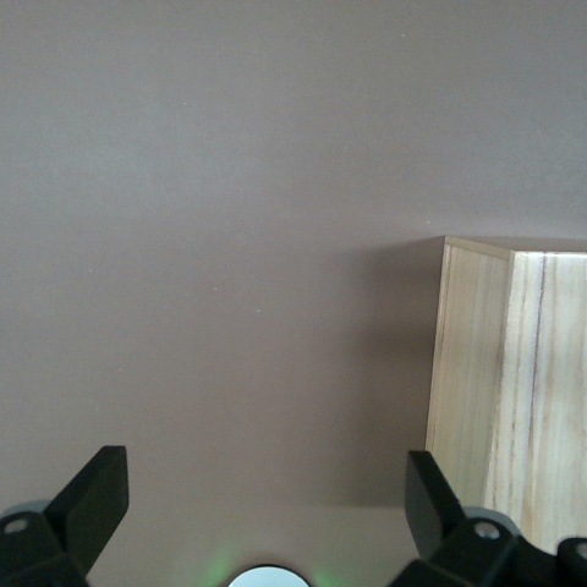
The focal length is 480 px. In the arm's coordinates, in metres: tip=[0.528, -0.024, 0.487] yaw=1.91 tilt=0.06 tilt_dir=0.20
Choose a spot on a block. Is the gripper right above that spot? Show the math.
Block: pixel (555, 427)
Going straight down, the gripper lands at: (293, 289)
Offset right in the image ≈ 0.260 m
Offset up in the image ≈ -0.115 m
Image right, in the arm's axes = (cos(yaw), sin(yaw)) = (cos(1.91), sin(1.91)) = (-0.333, 0.943)
Image up, in the arm's axes = (-sin(yaw), cos(yaw)) = (-0.943, -0.333)
Move = offset right · image right + offset up · image up = 0.260 · (-0.333, 0.943) + (-0.115) · (-0.943, -0.333) = (0.022, 0.283) m
Goal = tip + move = (0.528, -0.024) + (0.022, 0.283) = (0.550, 0.259) m
Distance to move = √(0.022² + 0.283²) = 0.284 m
Lined up (within 0.02 m)? 0.284 ≥ 0.02, so no
